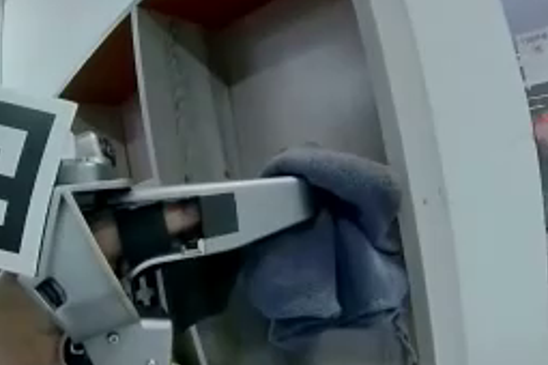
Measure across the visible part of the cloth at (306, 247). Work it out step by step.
True size: about 8.5 cm
Edge pixels: (254, 251), (398, 240)
Apparent size = sqrt((398 - 254)^2 + (251 - 240)^2) = 144 px
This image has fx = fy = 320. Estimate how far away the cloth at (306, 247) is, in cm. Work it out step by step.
Depth = focal length * true size / apparent size = 320 * 8.5 / 144 = 18.9 cm
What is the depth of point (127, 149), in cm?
56.8
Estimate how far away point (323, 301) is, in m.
0.182
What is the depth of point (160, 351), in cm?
13.9
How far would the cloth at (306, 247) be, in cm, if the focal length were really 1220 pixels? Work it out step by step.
Depth = focal length * true size / apparent size = 1220 * 8.5 / 144 = 72.0 cm
